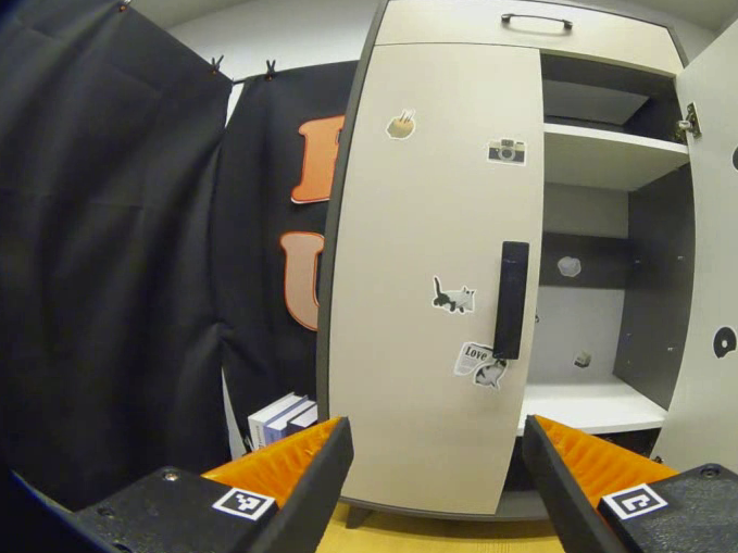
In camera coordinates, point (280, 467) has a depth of 11 cm.
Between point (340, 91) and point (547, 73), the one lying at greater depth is point (340, 91).
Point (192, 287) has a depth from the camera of 103 cm.
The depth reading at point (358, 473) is 45 cm.
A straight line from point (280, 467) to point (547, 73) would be 65 cm long.
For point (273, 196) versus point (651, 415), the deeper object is point (273, 196).
